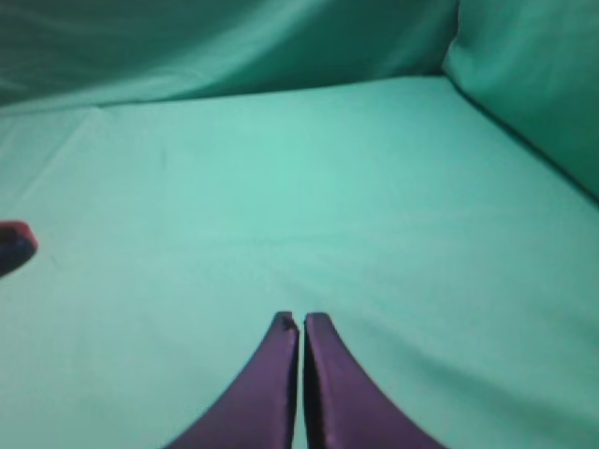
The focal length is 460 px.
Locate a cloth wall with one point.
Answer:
(533, 75)

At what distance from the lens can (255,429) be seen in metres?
0.066

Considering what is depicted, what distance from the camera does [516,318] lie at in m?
0.314

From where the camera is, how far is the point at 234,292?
0.346 m

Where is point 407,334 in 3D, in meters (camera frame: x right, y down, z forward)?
(0.071, 0.085, 0.310)

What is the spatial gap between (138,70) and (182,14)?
0.315 feet

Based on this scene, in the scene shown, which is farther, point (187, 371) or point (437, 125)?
point (437, 125)

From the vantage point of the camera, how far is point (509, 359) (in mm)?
290

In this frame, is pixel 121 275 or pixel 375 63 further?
pixel 375 63

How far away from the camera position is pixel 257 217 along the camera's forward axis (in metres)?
0.415

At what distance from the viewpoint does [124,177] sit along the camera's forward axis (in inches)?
19.06

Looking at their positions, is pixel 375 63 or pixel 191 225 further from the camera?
pixel 375 63

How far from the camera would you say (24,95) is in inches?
23.74

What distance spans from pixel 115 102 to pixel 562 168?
0.531 meters

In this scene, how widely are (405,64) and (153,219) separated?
1.265 ft

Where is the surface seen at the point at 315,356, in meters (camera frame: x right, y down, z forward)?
(0.003, 0.029, 0.090)

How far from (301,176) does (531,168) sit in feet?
0.728

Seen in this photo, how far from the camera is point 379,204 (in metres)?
0.420
